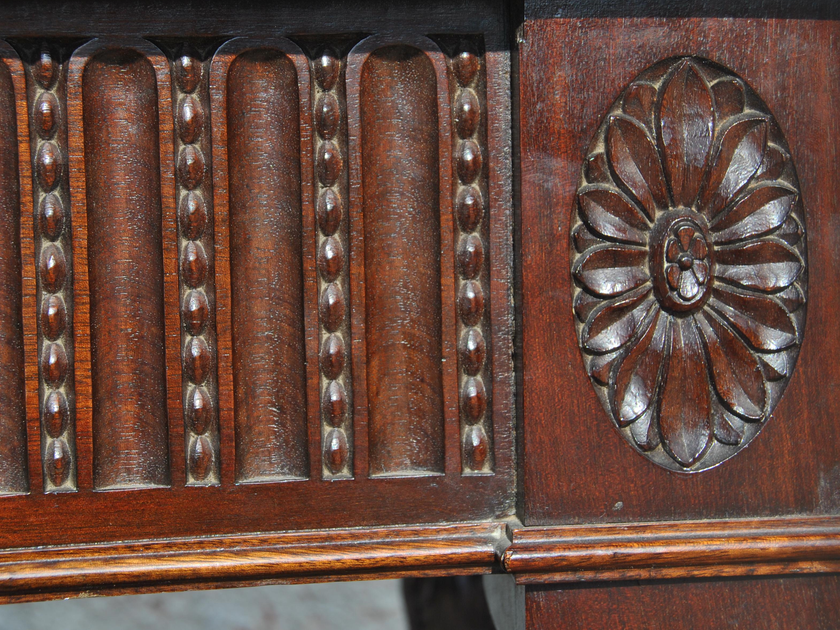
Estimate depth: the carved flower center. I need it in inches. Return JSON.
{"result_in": 8.3}
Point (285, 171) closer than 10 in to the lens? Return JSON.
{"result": true}
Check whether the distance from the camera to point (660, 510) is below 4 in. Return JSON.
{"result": false}
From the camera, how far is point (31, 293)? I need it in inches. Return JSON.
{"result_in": 8.4}
